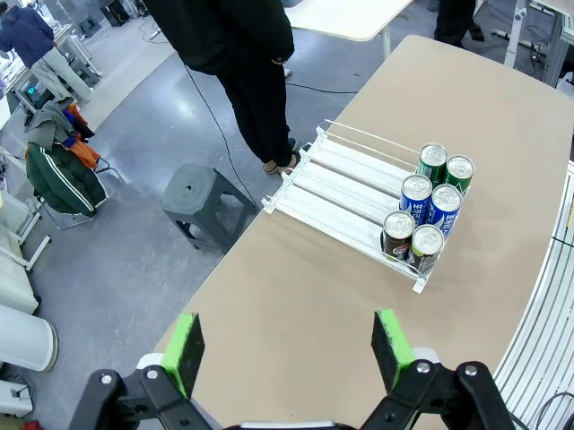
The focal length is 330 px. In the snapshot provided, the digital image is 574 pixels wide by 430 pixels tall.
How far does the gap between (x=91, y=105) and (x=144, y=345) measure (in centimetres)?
288.1

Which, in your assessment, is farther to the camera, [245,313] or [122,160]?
[122,160]

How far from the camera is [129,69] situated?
3.189m

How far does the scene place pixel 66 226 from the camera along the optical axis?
7.172ft

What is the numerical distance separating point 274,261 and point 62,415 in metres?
2.077

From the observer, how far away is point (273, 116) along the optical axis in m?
1.395

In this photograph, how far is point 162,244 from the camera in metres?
1.874

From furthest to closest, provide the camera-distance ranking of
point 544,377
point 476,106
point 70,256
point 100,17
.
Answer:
1. point 100,17
2. point 70,256
3. point 476,106
4. point 544,377

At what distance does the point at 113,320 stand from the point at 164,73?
94.48 inches

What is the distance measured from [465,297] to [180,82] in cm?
287.8

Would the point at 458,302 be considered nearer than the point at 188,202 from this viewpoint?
Yes

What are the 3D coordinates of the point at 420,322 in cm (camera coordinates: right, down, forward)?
(24.1, 19.4, 53.7)

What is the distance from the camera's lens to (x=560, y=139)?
23.91 inches

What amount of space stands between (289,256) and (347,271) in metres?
0.125

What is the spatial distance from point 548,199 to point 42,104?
492.3 cm

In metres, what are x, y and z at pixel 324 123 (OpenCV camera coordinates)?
(0.229, -0.606, 2.018)

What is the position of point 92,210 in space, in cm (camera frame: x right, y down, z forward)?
(-134.3, -4.0, 192.8)

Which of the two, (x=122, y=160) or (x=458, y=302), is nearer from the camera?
(x=458, y=302)

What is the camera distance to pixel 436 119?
72.4 cm

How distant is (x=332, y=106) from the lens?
206.8 centimetres

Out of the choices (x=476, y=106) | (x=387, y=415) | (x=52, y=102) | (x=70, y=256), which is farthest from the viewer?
(x=70, y=256)

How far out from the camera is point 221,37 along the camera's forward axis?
3.163 ft

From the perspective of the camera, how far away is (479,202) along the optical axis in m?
0.605
